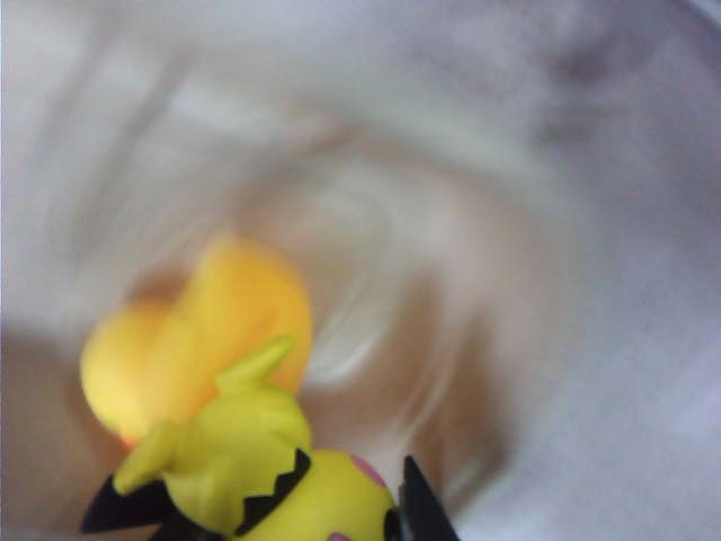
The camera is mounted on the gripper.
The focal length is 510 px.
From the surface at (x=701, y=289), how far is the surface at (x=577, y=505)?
The distance is about 6.6 cm.

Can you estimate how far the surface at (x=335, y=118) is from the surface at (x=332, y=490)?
Close to 11.1 cm.

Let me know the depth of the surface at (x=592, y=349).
That's 14.0 cm.

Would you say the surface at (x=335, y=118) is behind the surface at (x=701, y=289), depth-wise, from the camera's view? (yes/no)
Yes

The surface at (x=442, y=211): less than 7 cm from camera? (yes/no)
No

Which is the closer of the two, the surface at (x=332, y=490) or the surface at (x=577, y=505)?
The closer one is the surface at (x=332, y=490).

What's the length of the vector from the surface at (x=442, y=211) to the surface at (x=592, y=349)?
5.6 cm

